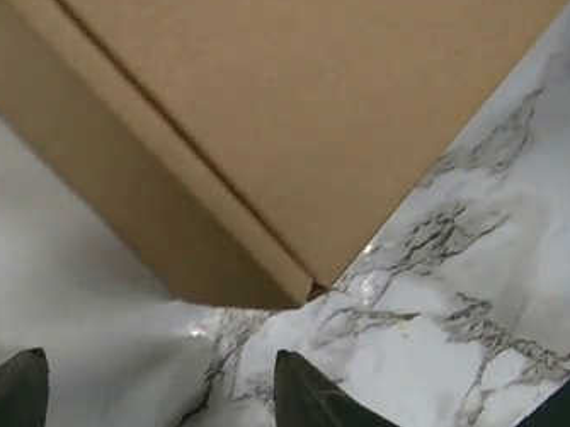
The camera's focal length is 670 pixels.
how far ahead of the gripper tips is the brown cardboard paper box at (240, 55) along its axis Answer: ~1.2 centimeters.
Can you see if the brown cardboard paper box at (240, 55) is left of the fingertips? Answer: No.
